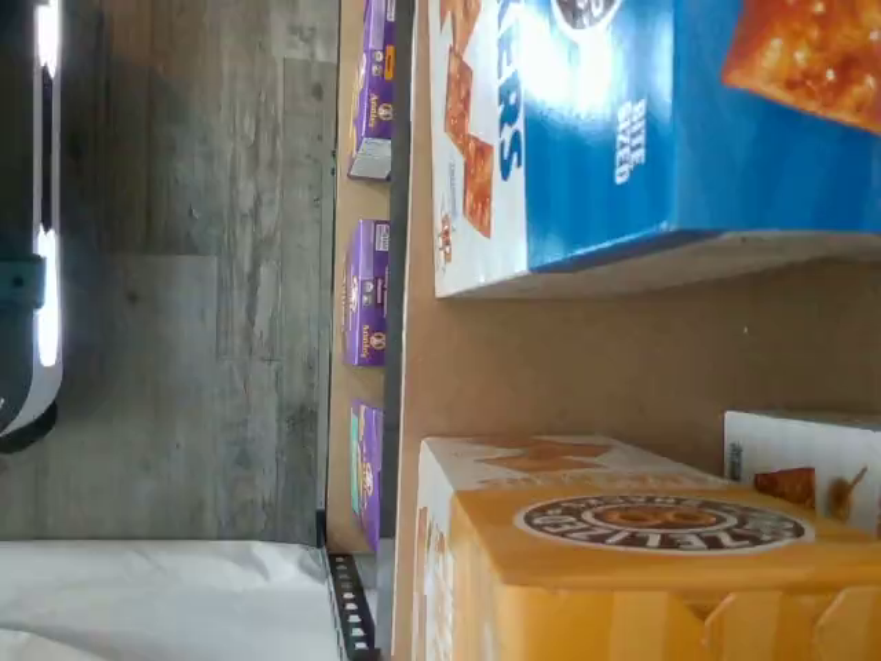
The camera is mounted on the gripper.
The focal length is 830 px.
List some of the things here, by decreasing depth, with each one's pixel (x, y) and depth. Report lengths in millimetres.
white plastic sheet: [59, 601]; 941 mm
purple box: [366, 420]; 824 mm
purple box: [373, 94]; 778 mm
purple box: [366, 262]; 777 mm
white snack box: [840, 449]; 273 mm
blue cracker box: [580, 146]; 164 mm

